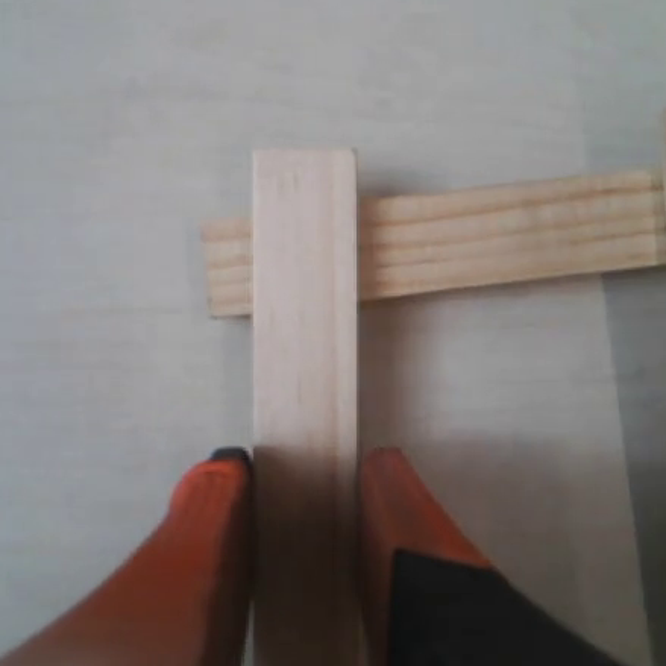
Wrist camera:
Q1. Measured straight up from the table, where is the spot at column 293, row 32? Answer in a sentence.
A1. It's 0.0cm up.

